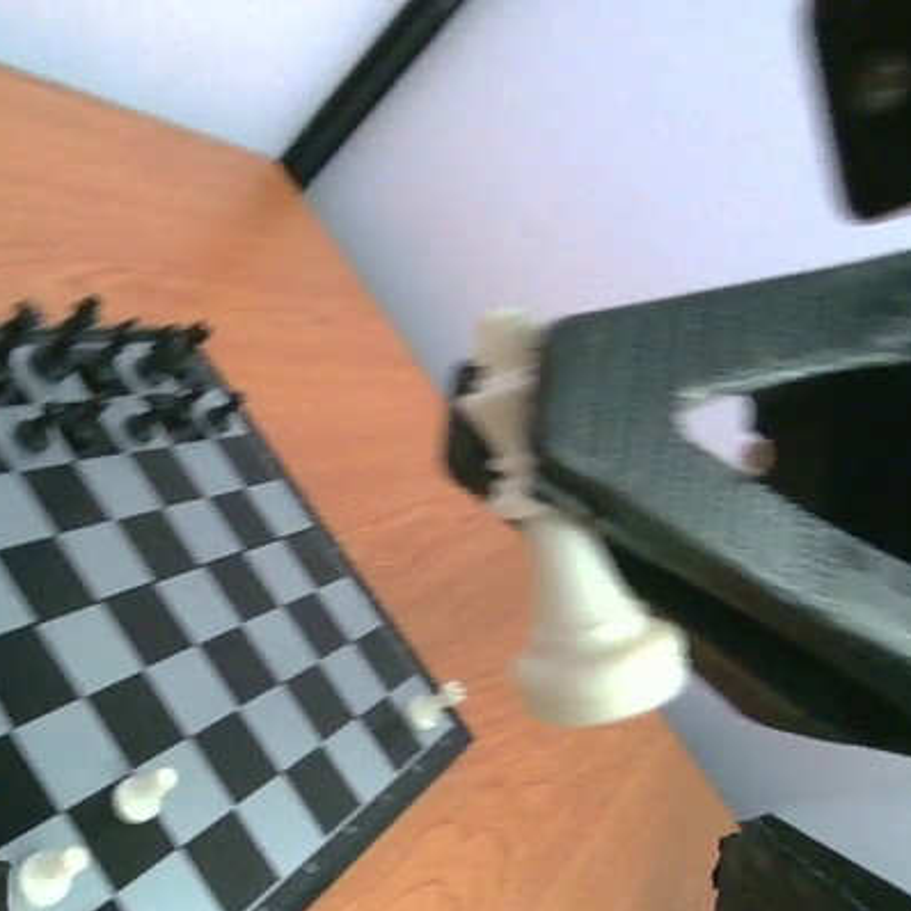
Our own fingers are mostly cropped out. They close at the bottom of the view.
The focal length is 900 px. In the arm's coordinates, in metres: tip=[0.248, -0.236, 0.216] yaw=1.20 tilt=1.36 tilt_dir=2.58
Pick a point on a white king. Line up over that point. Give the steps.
White king: pixel (571, 600)
Going straight down, the gripper lands: below the image
Error right in the image ~ 0.008 m
Error up in the image ~ 0.027 m
Image right, in the arm's axes = (cos(yaw), sin(yaw)) = (cos(1.20), sin(1.20)) = (0.362, 0.932)
Image up, in the arm's axes = (-sin(yaw), cos(yaw)) = (-0.932, 0.362)
Move = error right * image right + error up * image up = 0.008 * (0.362, 0.932) + 0.027 * (-0.932, 0.362) = (-0.022, 0.017) m
Target = tip + move = (0.248, -0.236) + (-0.022, 0.017) = (0.226, -0.219) m
Distance to move = sqrt((-0.022)**2 + 0.017**2) = 0.028 m
Already lined up (within 0.02 m)? 0.028 >= 0.02, so no
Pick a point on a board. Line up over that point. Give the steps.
Board: pixel (62, 619)
Going straight down, the gripper lands: below the image
Error right in the image ~ 0.015 m
Error up in the image ~ 0.186 m
Image right, in the arm's axes = (cos(yaw), sin(yaw)) = (cos(1.20), sin(1.20)) = (0.362, 0.932)
Image up, in the arm's axes = (-sin(yaw), cos(yaw)) = (-0.932, 0.362)
Move = error right * image right + error up * image up = 0.015 * (0.362, 0.932) + 0.186 * (-0.932, 0.362) = (-0.168, 0.081) m
Target = tip + move = (0.248, -0.236) + (-0.168, 0.081) = (0.080, -0.155) m
Distance to move = sqrt((-0.168)**2 + 0.081**2) = 0.187 m
Already lined up (within 0.02 m)? 0.187 >= 0.02, so no
